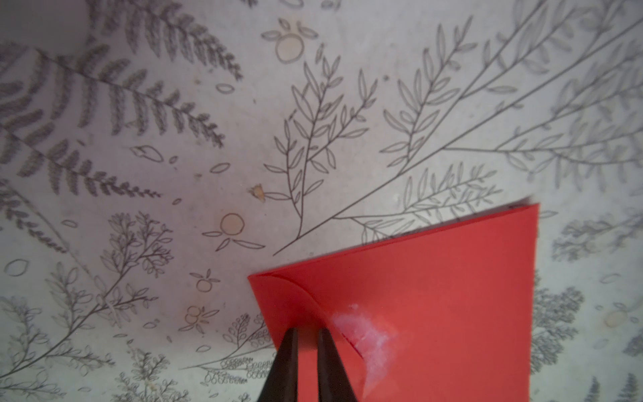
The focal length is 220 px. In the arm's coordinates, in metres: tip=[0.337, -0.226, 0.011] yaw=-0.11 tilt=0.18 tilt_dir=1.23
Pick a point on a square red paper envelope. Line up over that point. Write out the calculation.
Square red paper envelope: pixel (420, 302)
Spot straight below the gripper: (313, 335)
Gap right in the picture ≈ 0.043 m
Gap up in the picture ≈ 0.017 m
Picture right, in the arm's axes = (cos(yaw), sin(yaw)) = (cos(-0.11), sin(-0.11)) = (0.994, -0.110)
Picture up, in the arm's axes = (-sin(yaw), cos(yaw)) = (0.110, 0.994)
Move = gap right × picture right + gap up × picture up = 0.043 × (0.994, -0.110) + 0.017 × (0.110, 0.994) = (0.045, 0.012) m
Target = tip + move = (0.337, -0.226) + (0.045, 0.012) = (0.382, -0.214) m
Distance to move = √(0.045² + 0.012²) = 0.047 m
Lined up to begin with (within 0.02 m)? 0.047 ≥ 0.02, so no
